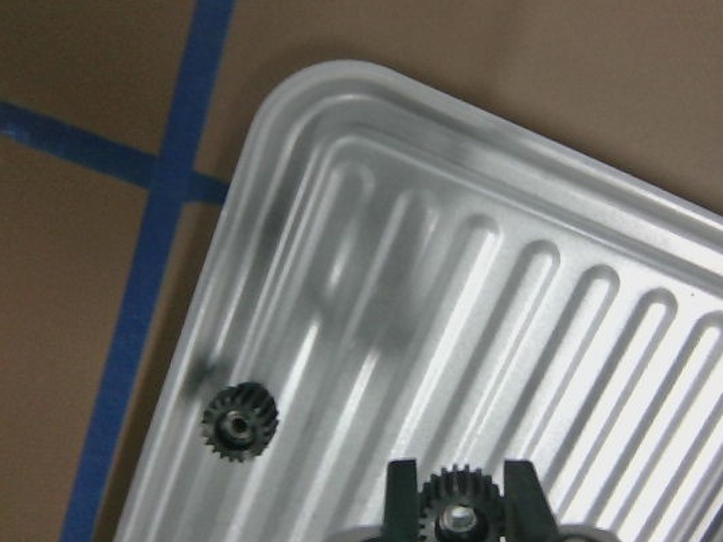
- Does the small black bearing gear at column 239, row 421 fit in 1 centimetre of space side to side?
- No
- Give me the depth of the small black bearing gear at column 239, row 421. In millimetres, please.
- About 192 millimetres
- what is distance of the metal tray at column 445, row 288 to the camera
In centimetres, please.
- About 19.1 centimetres
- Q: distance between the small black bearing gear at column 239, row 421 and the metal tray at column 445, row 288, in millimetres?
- About 75 millimetres
